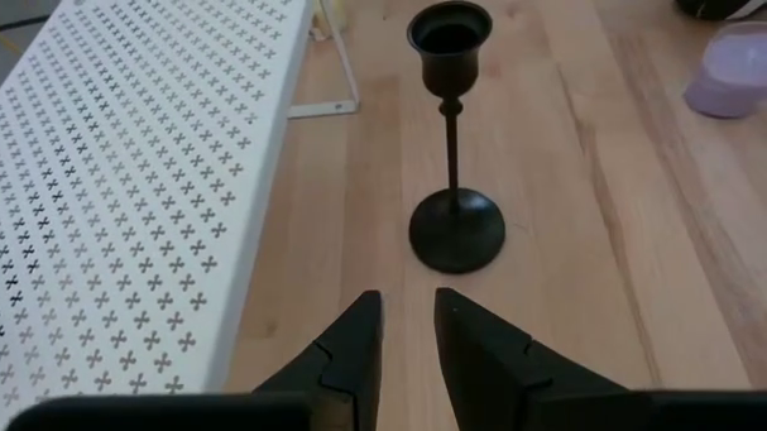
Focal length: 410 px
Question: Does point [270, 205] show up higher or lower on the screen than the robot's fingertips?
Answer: higher

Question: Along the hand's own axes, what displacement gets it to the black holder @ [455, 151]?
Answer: right 0.037 m / up 0.021 m / forward 0.124 m

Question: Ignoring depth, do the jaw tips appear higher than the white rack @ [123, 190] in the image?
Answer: no

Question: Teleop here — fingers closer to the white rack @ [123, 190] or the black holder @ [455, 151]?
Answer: black holder

